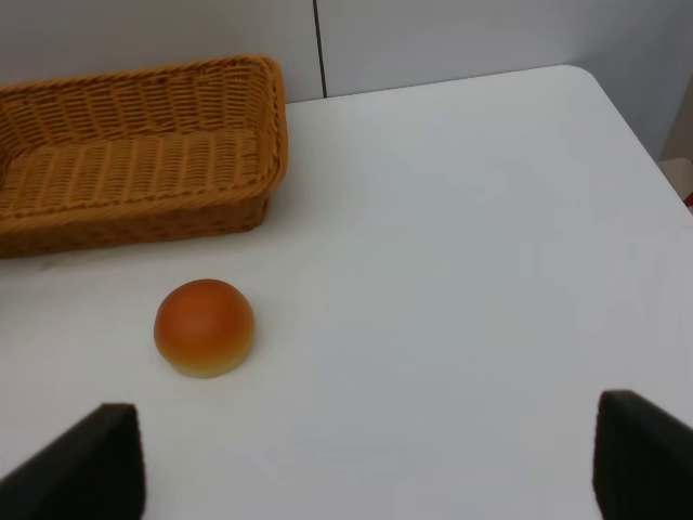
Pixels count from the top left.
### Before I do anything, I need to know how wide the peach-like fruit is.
2.6 inches

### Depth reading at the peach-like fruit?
16.6 inches

